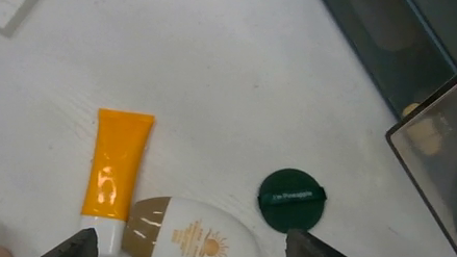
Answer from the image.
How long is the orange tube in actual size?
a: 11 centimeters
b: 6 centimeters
a

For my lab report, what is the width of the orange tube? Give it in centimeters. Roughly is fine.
3 centimeters

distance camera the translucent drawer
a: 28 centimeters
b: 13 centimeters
a

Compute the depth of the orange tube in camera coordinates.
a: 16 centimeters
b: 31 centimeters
b

